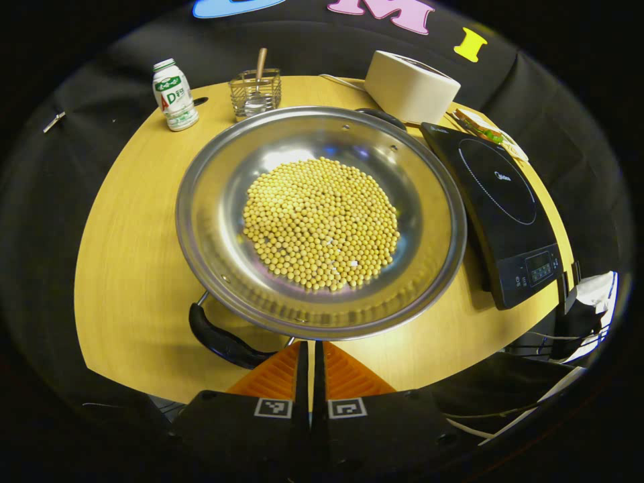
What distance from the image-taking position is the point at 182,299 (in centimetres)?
19.3

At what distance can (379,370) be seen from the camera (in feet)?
0.607

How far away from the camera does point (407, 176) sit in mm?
229

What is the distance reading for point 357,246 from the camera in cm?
21.6

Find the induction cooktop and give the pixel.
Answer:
(502,215)

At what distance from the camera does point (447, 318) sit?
21.5cm

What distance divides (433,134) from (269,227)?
316 mm

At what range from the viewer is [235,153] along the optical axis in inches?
7.96

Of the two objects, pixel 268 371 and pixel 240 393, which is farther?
pixel 268 371

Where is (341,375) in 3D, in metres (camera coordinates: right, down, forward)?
(0.010, 0.078, 0.091)

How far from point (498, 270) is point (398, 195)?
0.526 ft

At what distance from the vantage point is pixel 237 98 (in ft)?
0.870

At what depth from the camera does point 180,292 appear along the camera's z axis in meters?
0.196

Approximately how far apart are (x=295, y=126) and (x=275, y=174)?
0.070 m

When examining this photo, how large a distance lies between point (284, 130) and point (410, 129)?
11.47 inches

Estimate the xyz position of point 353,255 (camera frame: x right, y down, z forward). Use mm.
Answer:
(31, 16, 211)

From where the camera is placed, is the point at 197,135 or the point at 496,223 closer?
the point at 496,223

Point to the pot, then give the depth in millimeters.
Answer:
(321, 221), 222 millimeters

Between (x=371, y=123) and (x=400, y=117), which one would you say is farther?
(x=400, y=117)
